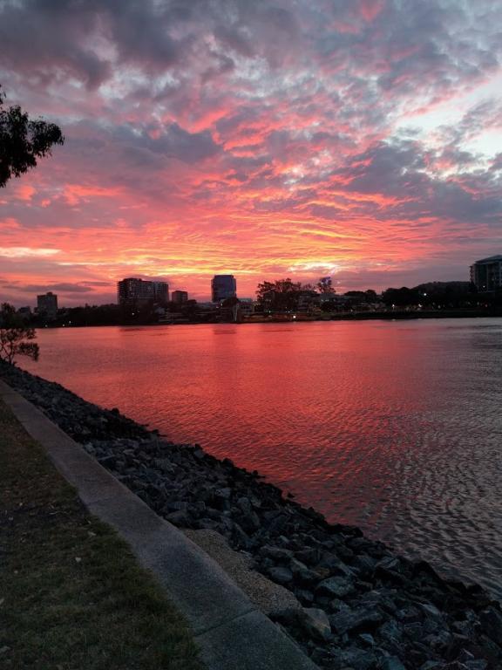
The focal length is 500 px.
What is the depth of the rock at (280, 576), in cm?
614.3
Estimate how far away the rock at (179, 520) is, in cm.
746.9
